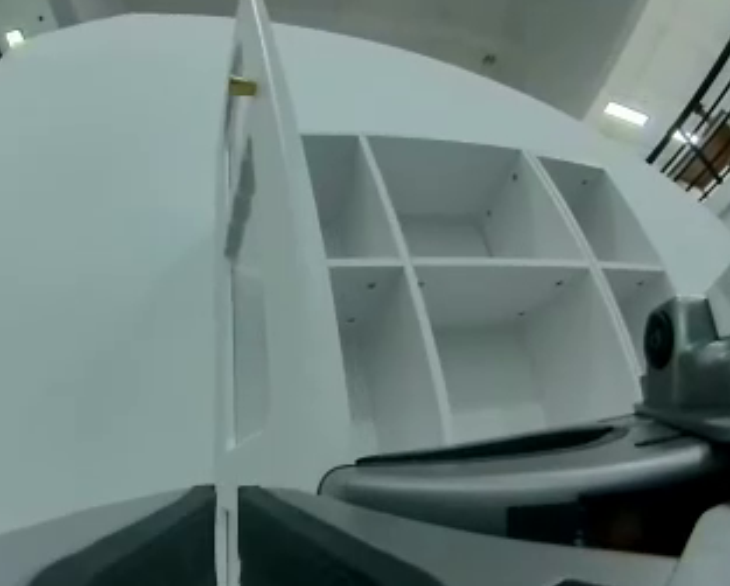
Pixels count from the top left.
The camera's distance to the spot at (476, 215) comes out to 100 cm.
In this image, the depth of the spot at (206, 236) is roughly 77 cm.
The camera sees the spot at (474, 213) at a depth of 100 cm.
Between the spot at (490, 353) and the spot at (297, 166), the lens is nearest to the spot at (297, 166).
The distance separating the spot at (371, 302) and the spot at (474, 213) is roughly 51 cm.
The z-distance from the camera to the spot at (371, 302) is 64 cm.
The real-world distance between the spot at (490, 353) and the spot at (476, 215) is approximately 38 cm.
